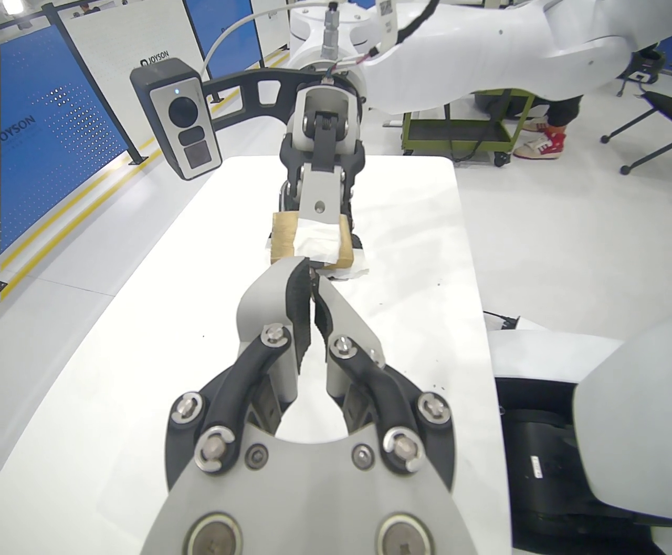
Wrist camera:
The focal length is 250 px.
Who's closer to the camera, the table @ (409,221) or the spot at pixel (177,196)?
the table @ (409,221)
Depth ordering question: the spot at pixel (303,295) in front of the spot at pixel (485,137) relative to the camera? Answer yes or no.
yes
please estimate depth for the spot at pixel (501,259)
44.5 inches
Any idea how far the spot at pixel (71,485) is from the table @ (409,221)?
24.3 inches
